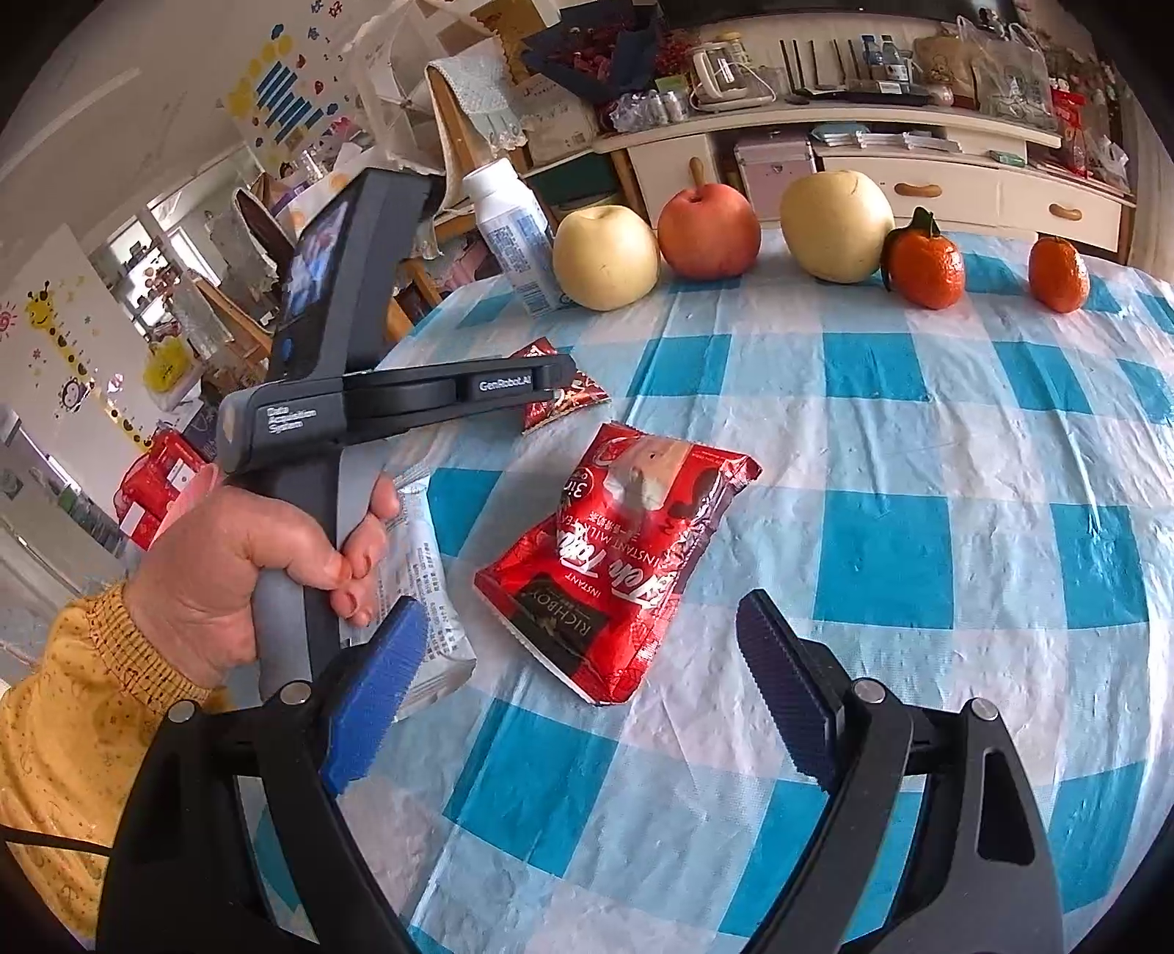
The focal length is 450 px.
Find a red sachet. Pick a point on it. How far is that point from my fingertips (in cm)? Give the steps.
Where the fingertips would meet: pixel (584, 603), depth ≈ 12.9 cm
Red sachet: pixel (624, 551), depth ≈ 16.5 cm
Forward = object depth − fingertip depth = 16.5 − 12.9 = 3.6 cm
Right of the fingertips ≈ 1.5 cm
Down from the fingertips ≈ -1.0 cm
Distance = √(forward² + right² + down²) = √(3.6² + 1.5² + (-1.0)²) = 4.0 cm
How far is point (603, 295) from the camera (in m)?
0.301
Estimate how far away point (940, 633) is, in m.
0.111
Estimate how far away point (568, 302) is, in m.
0.356
